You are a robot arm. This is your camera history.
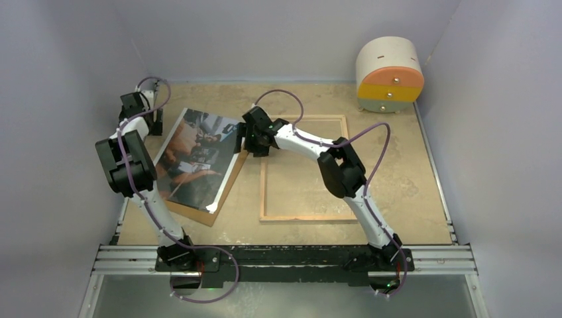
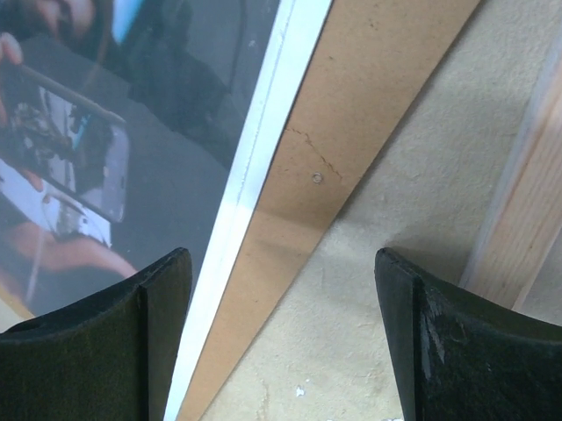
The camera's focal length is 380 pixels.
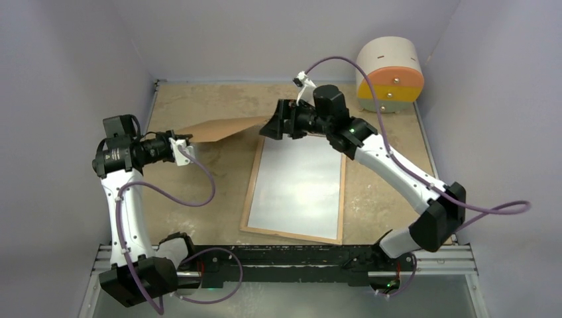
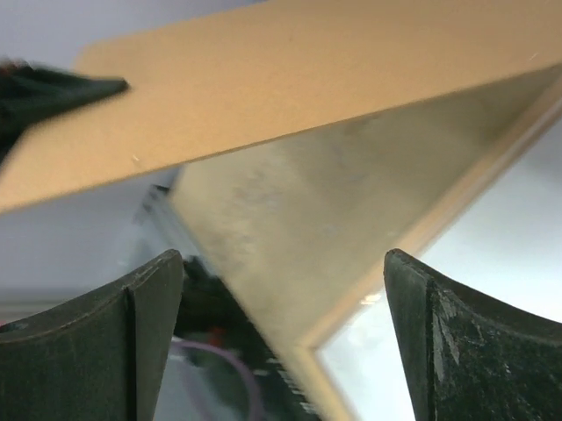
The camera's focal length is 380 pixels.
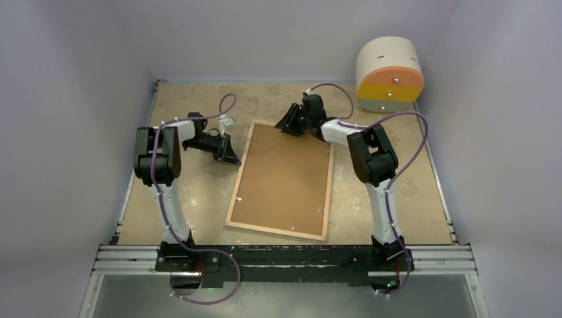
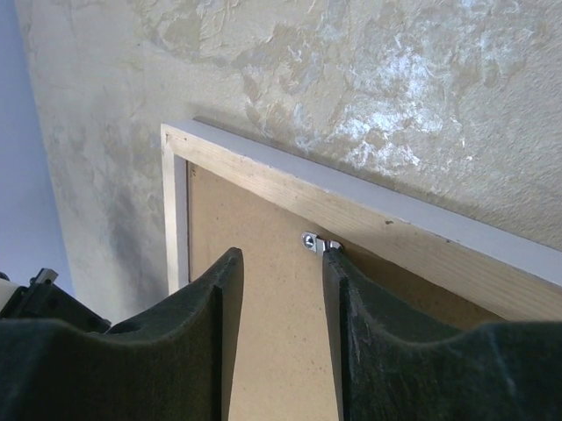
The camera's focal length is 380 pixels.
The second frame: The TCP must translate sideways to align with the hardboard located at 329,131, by 1.7 centimetres to the right.
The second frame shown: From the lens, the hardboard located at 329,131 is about 13.8 centimetres away.
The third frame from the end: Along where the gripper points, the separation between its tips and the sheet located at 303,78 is 13.9 centimetres.
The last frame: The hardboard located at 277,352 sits 7.4 centimetres from the gripper's fingertips.
